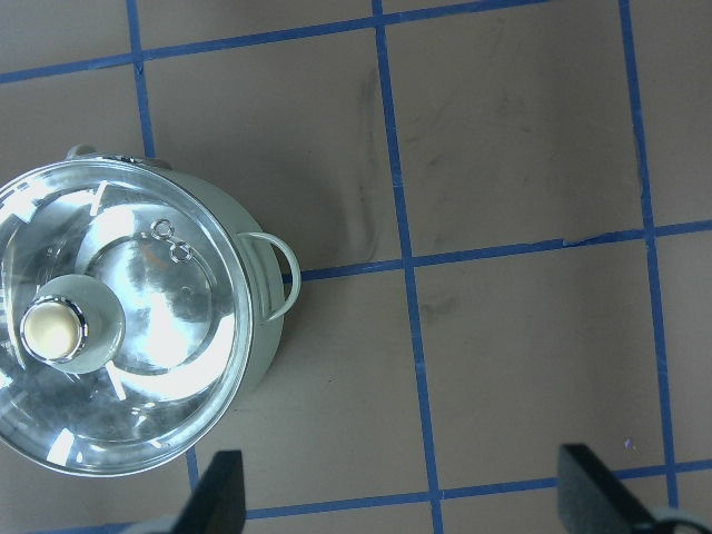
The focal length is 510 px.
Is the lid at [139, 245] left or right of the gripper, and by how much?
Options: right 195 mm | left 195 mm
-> left 195 mm
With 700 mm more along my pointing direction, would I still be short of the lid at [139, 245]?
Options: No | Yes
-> No
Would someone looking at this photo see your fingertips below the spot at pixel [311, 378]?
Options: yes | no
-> yes
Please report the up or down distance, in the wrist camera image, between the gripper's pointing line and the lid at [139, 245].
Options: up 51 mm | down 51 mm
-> up 51 mm
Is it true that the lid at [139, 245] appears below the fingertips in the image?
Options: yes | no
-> no
